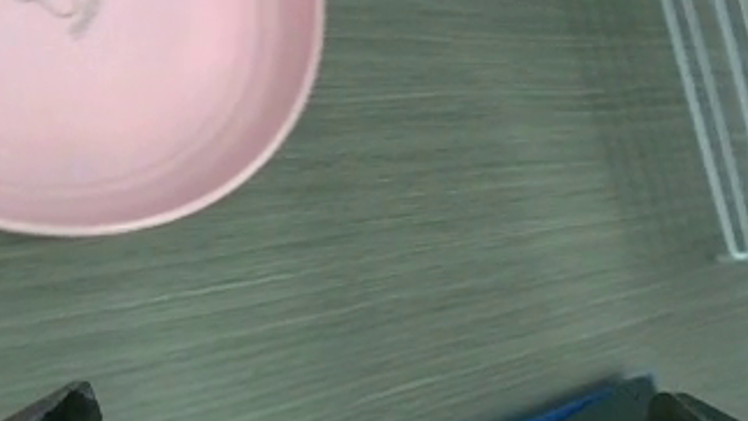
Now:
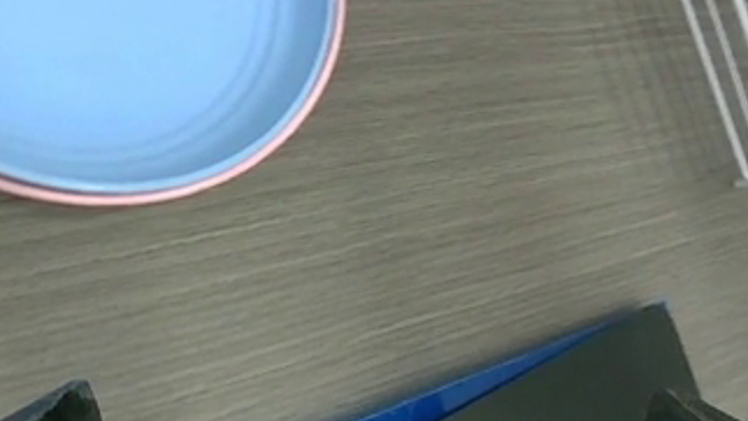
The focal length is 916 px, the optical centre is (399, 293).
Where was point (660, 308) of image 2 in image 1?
[646, 379]
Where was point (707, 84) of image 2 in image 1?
[695, 156]
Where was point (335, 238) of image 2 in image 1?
[342, 296]
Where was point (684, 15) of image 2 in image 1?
[677, 86]
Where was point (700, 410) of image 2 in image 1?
on the gripper
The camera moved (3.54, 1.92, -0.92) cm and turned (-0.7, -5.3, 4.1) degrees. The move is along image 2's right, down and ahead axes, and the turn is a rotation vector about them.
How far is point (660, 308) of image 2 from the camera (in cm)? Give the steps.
Same point in image 1: (646, 379)
Lens distortion: small
Corrected for the turn = (646, 379) rotated by (0.7, 5.3, -4.1) degrees = (744, 349)
Shift in x = 744 - 660 = 84 px
Pixels from centre = 744 - 399 = 345 px
Depth = (focal length × move right - pixels from centre × move ahead) / shift = (916 × 3.54 - 345 × (-0.92)) / 84 = (3242.64 - (-317.4)) / 84 = 3560.04 / 84 = 42.4 cm
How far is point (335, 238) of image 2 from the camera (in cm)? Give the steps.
Same point in image 1: (342, 296)
Lens distortion: small
Corrected for the turn = (342, 296) rotated by (0.7, 5.3, -4.1) degrees = (427, 286)
Shift in x = 427 - 335 = 92 px
Pixels from centre = 427 - 399 = 28 px
Depth = (focal length × move right - pixels from centre × move ahead) / shift = (916 × 3.54 - 28 × (-0.92)) / 92 = (3242.64 - (-25.76)) / 92 = 3268.4 / 92 = 35.5 cm
